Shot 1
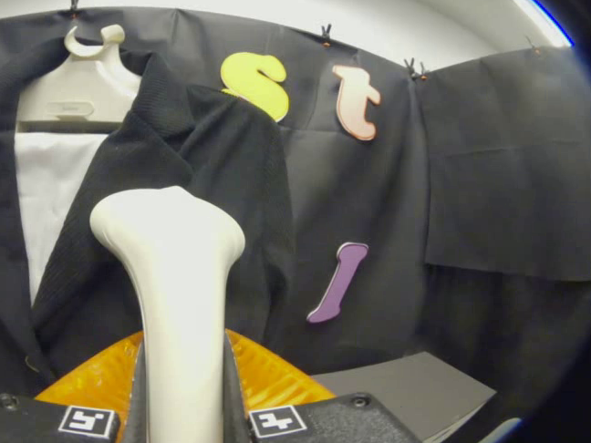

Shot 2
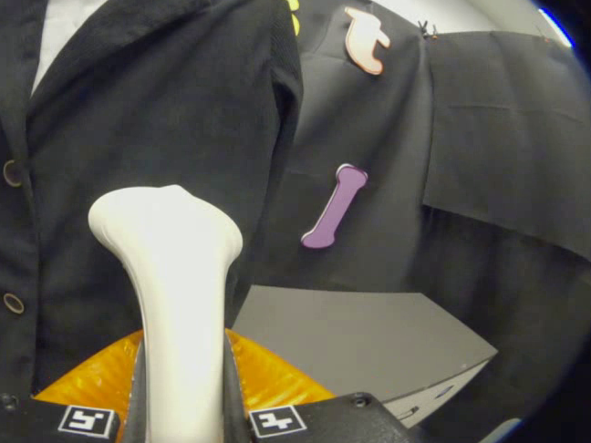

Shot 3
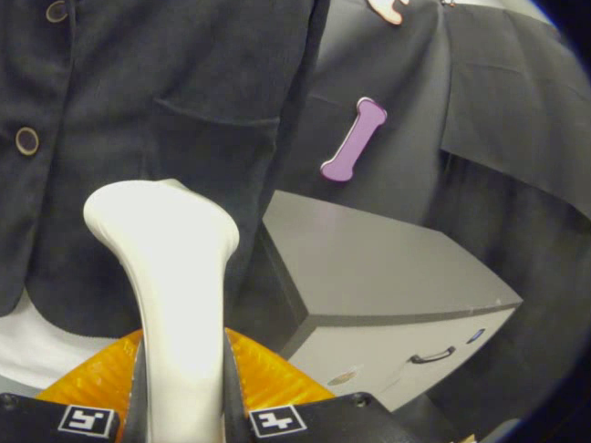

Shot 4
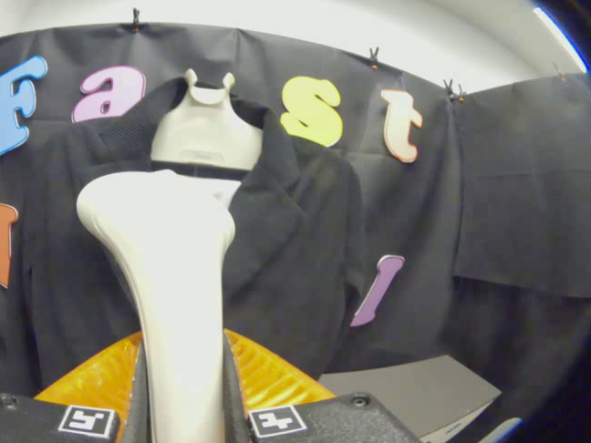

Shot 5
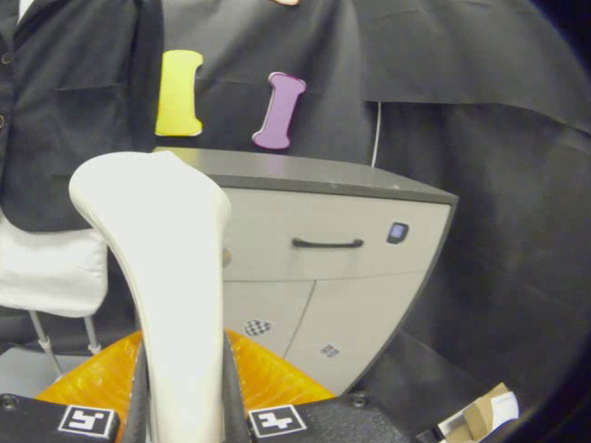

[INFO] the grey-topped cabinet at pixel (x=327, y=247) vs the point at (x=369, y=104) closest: the grey-topped cabinet at pixel (x=327, y=247)
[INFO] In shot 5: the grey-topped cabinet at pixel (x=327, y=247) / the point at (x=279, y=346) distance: 236 millimetres
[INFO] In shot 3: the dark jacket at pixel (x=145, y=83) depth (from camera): 163 millimetres
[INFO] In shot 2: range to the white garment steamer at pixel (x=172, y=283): 115 millimetres
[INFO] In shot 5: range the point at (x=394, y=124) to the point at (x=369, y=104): 148 millimetres
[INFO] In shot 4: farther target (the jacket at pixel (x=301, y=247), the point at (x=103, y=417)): the jacket at pixel (x=301, y=247)
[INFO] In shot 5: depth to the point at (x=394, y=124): 968 millimetres
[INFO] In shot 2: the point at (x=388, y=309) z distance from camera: 575 millimetres
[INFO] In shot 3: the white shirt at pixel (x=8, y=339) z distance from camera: 169 millimetres
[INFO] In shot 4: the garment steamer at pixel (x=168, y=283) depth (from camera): 114 millimetres
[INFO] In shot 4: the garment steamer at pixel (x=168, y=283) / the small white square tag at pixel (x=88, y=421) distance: 76 millimetres
